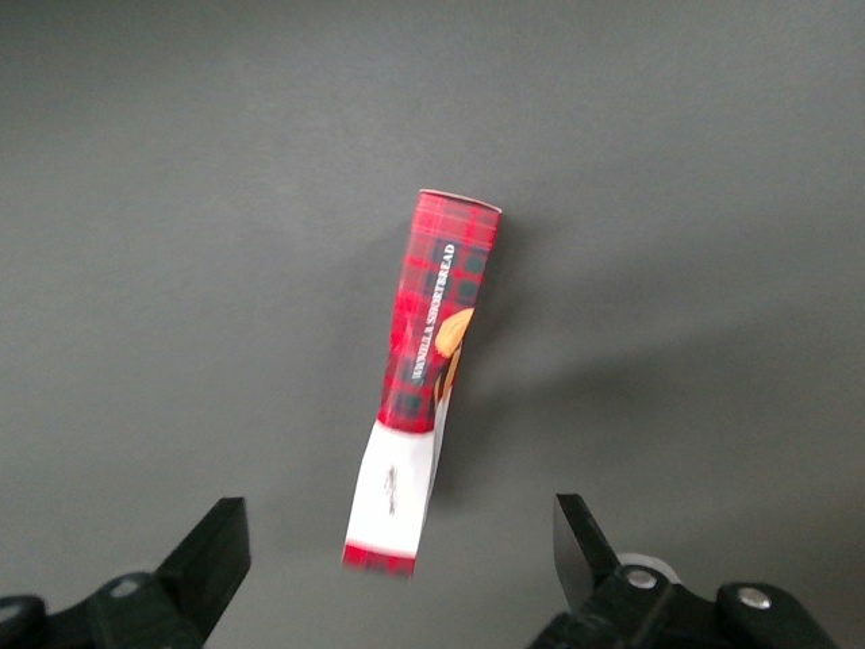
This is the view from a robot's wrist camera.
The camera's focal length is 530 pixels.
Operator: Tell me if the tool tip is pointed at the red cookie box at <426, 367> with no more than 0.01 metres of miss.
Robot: No
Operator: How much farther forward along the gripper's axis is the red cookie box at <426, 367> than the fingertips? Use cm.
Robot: About 10.0 centimetres along the axis.
